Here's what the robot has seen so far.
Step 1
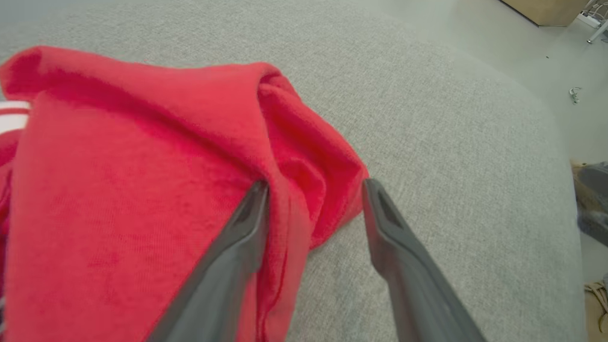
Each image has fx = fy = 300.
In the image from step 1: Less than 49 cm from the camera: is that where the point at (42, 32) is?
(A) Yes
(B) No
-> A
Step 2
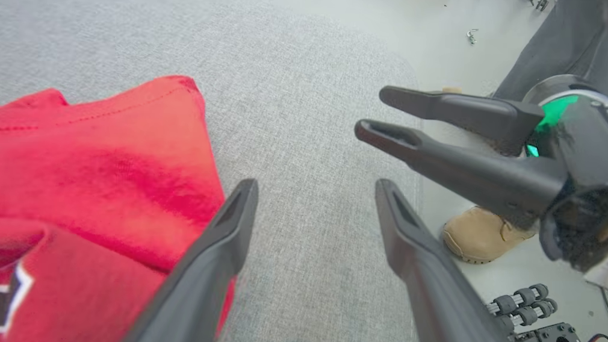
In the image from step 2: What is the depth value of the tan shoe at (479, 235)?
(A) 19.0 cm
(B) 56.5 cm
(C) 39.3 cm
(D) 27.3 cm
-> B
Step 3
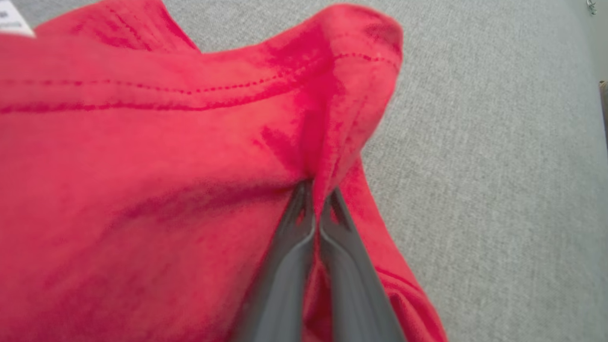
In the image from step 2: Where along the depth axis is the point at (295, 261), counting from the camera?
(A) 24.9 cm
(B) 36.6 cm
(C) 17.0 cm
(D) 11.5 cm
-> C
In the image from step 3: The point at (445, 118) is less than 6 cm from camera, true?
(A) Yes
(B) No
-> B
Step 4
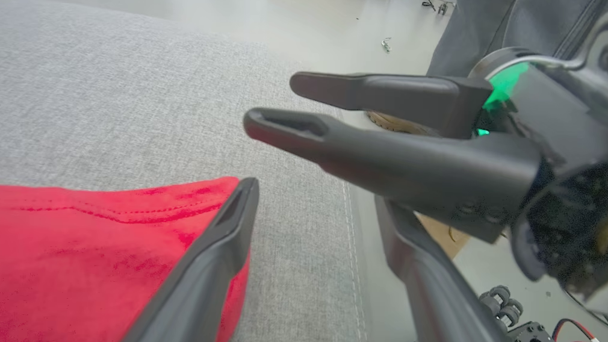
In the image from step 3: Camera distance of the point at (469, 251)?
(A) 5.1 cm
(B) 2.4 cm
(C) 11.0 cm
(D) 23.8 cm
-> C
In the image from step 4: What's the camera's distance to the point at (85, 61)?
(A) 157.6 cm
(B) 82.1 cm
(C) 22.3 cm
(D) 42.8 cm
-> C
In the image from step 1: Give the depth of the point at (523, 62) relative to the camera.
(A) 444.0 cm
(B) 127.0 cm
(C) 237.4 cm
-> B
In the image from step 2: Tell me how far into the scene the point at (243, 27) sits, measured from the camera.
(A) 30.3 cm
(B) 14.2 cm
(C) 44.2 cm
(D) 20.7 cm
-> A
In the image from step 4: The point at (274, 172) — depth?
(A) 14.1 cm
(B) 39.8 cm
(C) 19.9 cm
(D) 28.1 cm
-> C
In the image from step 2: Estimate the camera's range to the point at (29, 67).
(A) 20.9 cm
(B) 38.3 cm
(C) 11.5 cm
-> A
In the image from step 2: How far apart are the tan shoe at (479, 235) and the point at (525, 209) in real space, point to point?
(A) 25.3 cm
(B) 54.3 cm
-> B
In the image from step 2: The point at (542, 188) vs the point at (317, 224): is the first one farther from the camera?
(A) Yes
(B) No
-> B
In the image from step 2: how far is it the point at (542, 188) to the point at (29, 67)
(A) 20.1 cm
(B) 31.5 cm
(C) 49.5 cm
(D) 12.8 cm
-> B
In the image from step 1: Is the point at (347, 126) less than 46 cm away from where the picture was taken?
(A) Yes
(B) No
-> A
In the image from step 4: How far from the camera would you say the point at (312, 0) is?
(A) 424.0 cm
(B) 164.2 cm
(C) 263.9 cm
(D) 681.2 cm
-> B
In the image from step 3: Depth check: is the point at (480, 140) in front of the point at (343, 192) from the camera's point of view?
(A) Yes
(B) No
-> B
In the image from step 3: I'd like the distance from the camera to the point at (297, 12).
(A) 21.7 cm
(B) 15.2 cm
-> B
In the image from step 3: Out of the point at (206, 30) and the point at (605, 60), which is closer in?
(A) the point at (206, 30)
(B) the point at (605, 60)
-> A
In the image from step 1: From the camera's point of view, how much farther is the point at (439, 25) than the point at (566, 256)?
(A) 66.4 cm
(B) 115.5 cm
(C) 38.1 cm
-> B
